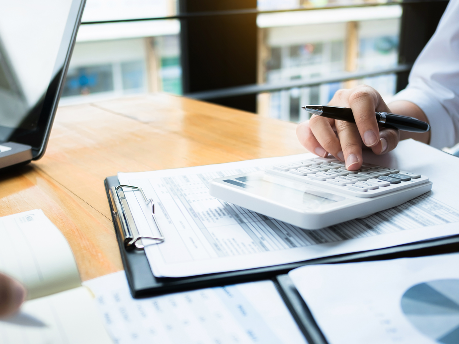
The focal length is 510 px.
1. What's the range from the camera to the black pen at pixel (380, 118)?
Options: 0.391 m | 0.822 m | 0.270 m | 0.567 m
0.567 m
